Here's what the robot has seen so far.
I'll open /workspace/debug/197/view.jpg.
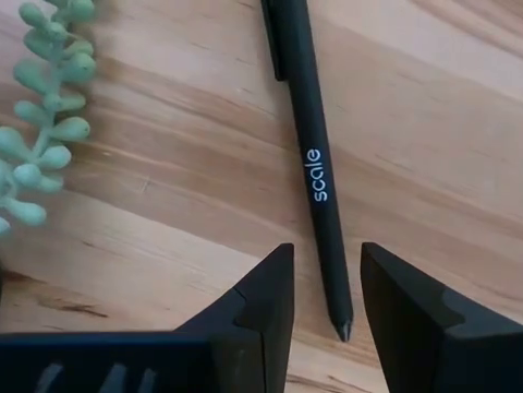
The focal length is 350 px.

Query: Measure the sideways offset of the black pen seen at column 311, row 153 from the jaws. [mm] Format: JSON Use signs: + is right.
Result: {"right_mm": -6}
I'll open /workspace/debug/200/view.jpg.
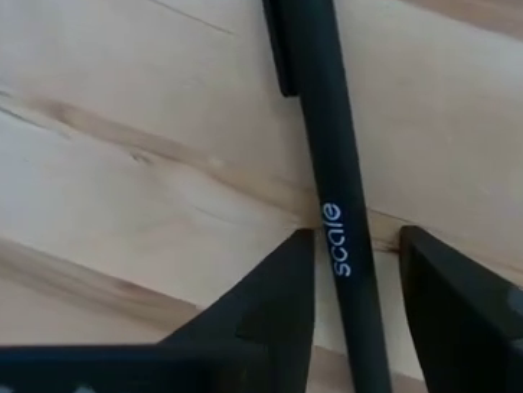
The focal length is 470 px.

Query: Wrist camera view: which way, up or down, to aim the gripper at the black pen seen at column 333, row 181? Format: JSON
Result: {"answer": "up"}
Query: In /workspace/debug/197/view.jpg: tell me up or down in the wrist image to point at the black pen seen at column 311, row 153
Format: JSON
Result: {"answer": "up"}
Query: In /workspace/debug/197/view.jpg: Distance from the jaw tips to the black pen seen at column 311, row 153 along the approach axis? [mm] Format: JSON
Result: {"answer_mm": 20}
